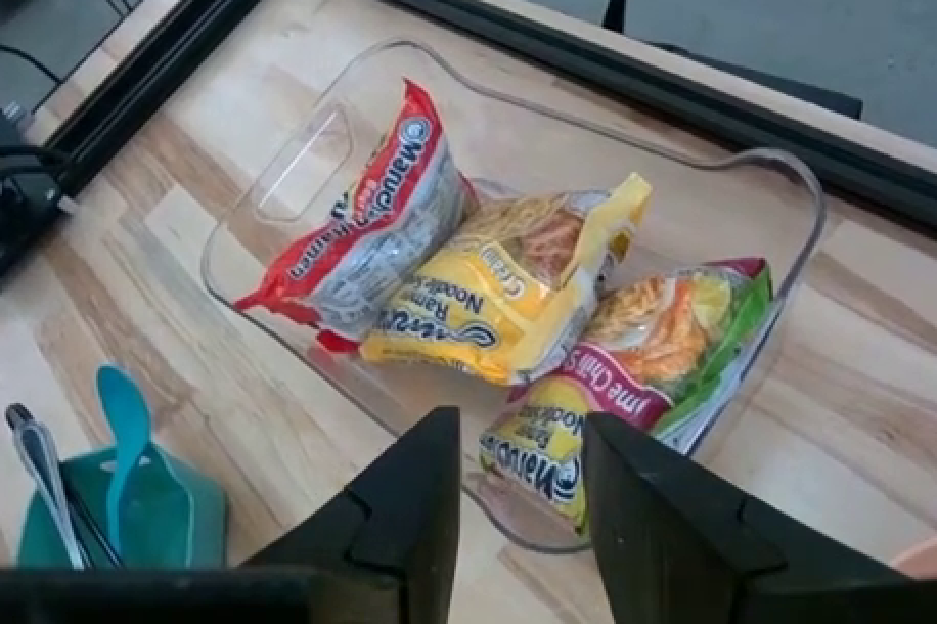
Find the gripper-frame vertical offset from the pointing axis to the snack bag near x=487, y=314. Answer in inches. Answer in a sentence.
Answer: The up/down move of the end effector in its own frame that lines it up with the snack bag near x=487, y=314 is 1.7 inches down.
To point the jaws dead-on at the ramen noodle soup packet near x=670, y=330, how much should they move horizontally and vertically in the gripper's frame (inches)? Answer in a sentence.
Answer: To line the gripper up with the ramen noodle soup packet near x=670, y=330 in its own frame, it should move 2.6 inches to the right and 1.3 inches down.
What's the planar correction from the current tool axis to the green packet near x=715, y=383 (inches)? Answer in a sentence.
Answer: The in-plane displacement from the gripper axis to the green packet near x=715, y=383 amounts to 2.9 inches to the right and 1.7 inches down.
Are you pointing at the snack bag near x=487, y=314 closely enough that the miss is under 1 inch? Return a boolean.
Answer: false
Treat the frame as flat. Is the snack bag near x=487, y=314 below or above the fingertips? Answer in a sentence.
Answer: In the frame, the snack bag near x=487, y=314 is above the fingertips.
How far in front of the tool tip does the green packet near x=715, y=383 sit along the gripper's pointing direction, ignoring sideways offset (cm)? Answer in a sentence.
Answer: The remaining forward travel before the fingers are even with the green packet near x=715, y=383 is 10.7 centimeters.
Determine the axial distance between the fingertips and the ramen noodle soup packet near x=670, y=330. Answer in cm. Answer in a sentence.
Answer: The forward offset of the ramen noodle soup packet near x=670, y=330 from the gripper's fingertips along the gripper's axis is 13.1 centimeters.
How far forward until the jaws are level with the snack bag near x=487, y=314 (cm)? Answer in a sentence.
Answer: The axial distance from the jaws to the snack bag near x=487, y=314 is 17.6 centimeters.
